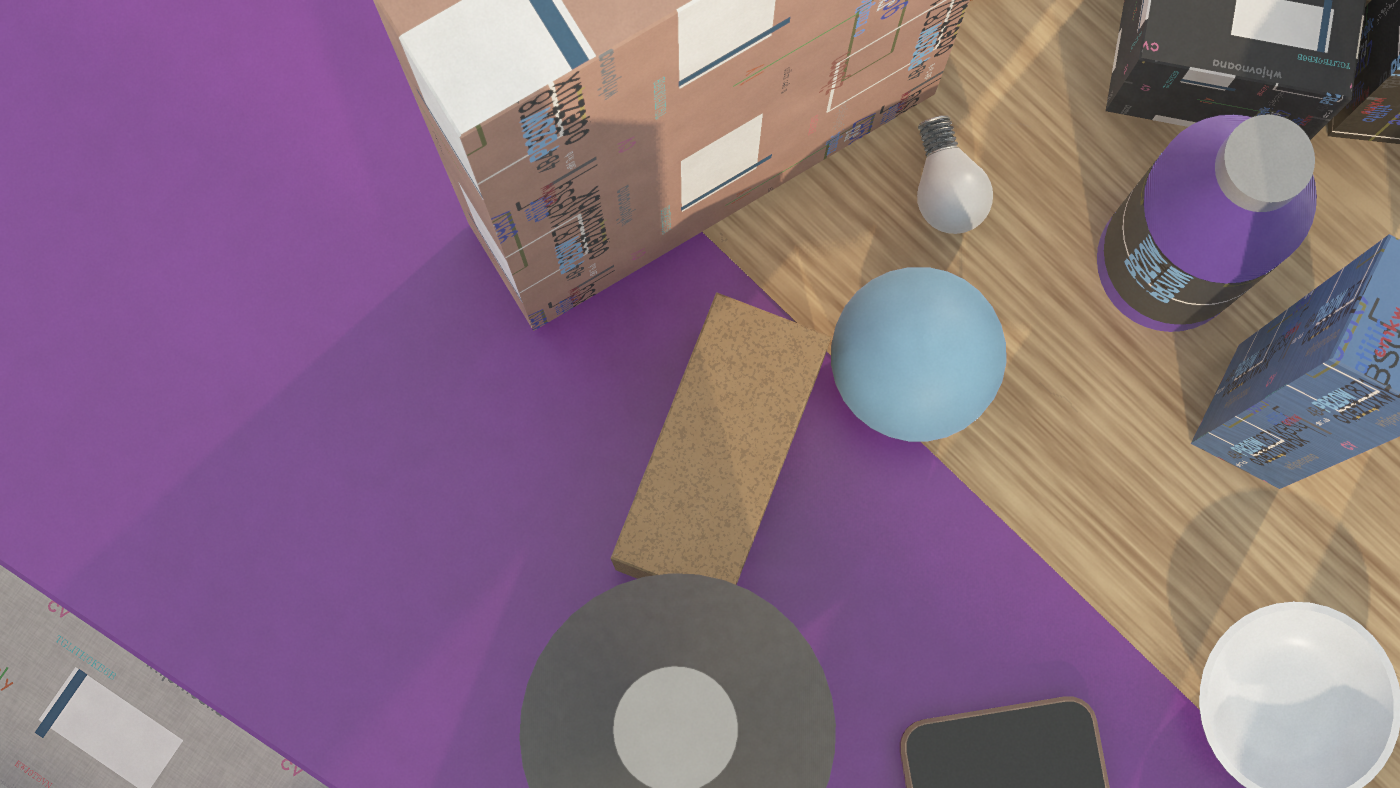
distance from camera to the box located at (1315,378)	68 centimeters.
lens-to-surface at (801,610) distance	82 centimeters.
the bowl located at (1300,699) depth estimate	81 centimeters.
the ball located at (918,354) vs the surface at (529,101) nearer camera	The surface at (529,101).
